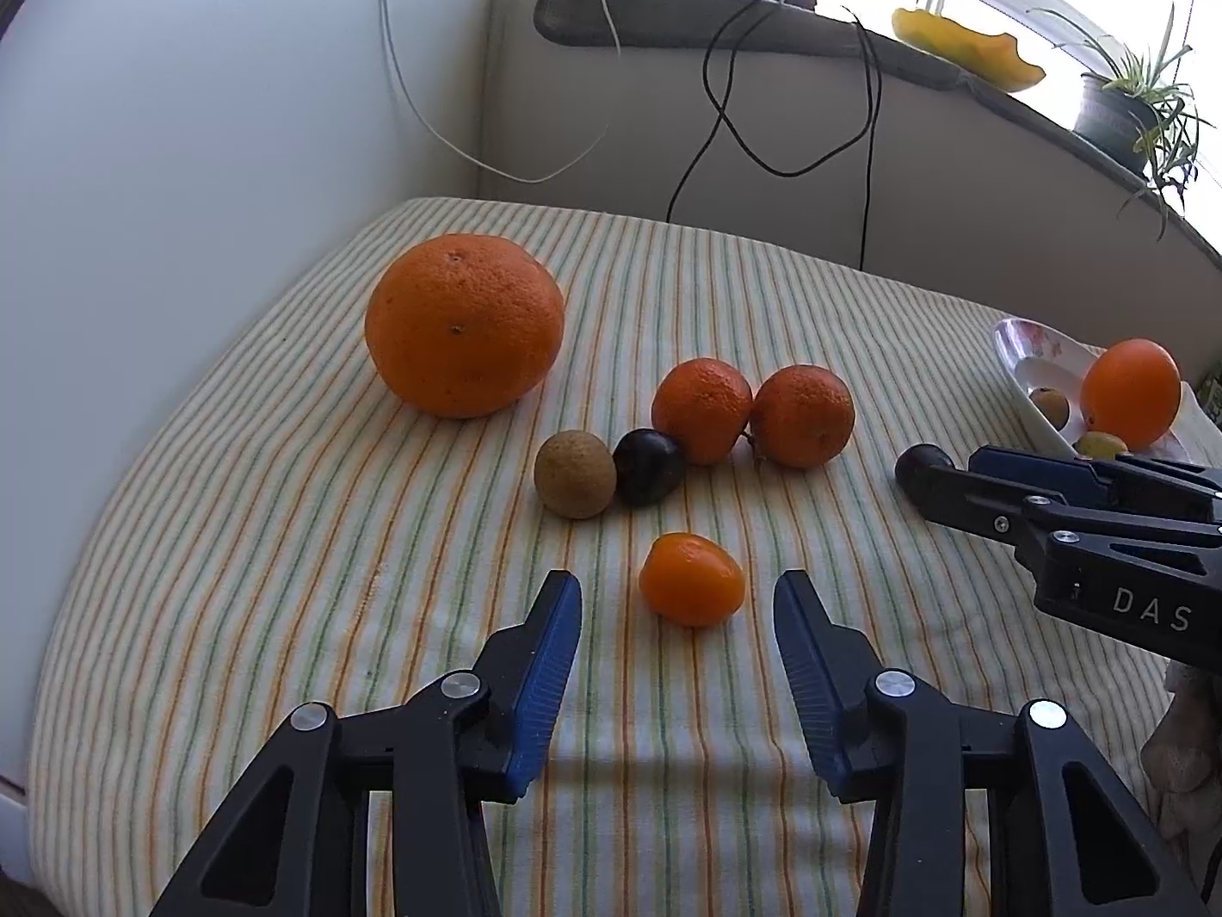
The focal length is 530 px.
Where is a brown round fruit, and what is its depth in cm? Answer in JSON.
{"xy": [575, 474], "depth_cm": 14.6}
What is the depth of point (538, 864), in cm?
8.4
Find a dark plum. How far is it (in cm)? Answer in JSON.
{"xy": [648, 466], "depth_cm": 16.0}
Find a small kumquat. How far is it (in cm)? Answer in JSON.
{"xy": [691, 579], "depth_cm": 12.8}
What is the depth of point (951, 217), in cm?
48.1
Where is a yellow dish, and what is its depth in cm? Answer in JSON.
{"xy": [969, 44], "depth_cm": 35.4}
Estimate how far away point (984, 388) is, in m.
0.268
